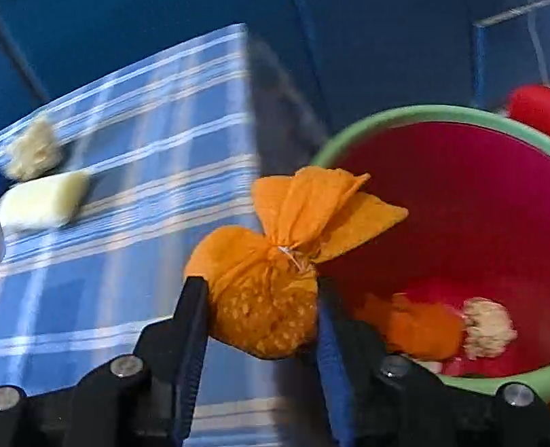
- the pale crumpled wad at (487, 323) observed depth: 40.1 centimetres
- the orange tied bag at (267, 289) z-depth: 12.1 centimetres
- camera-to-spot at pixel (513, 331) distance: 39.0 centimetres
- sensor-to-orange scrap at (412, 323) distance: 42.6 centimetres
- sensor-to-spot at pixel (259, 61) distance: 39.6 centimetres
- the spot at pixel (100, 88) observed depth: 41.7 centimetres
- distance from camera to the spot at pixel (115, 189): 28.2 centimetres
